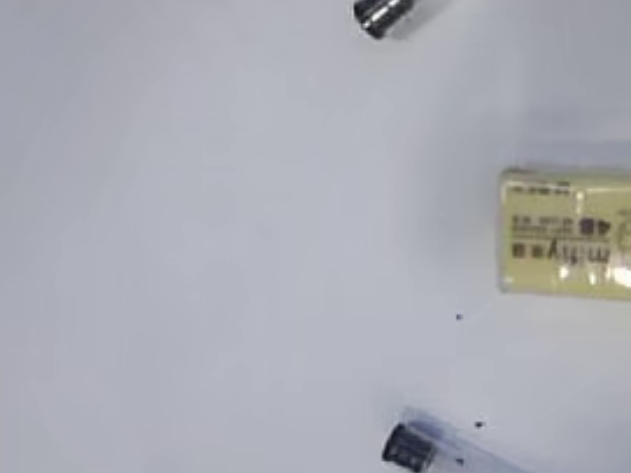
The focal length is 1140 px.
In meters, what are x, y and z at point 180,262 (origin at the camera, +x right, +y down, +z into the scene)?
(-0.028, 0.005, 0.241)

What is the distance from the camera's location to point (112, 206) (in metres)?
0.246

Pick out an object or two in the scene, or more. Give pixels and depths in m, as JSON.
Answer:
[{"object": "eraser", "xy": [592, 231], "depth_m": 0.192}]

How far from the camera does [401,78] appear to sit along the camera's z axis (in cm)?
21.5

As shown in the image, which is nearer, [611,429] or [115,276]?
[611,429]

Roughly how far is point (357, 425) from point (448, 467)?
0.81 inches

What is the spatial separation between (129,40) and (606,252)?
0.349 feet

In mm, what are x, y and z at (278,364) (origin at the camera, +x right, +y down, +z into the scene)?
(-8, 26, 236)

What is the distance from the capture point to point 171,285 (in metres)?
0.243

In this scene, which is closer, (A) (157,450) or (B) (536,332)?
(B) (536,332)

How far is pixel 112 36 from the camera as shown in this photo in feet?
0.784

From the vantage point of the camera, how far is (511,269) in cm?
19.9

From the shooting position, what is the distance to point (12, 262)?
25.9 cm

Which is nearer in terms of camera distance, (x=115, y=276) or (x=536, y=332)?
(x=536, y=332)

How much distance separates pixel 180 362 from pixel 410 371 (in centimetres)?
5.1

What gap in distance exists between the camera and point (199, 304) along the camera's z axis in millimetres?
241

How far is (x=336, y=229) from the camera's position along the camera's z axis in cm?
22.5

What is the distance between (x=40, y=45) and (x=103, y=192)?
1.27 inches
